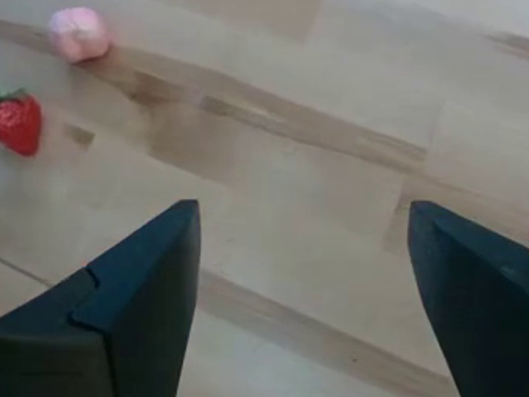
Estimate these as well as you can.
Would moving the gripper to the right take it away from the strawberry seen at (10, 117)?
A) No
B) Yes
B
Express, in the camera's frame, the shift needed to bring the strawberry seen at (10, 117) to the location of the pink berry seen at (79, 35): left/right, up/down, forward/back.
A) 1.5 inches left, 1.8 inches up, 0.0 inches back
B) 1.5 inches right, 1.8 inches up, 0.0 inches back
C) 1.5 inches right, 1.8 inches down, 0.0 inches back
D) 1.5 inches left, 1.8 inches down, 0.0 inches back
B
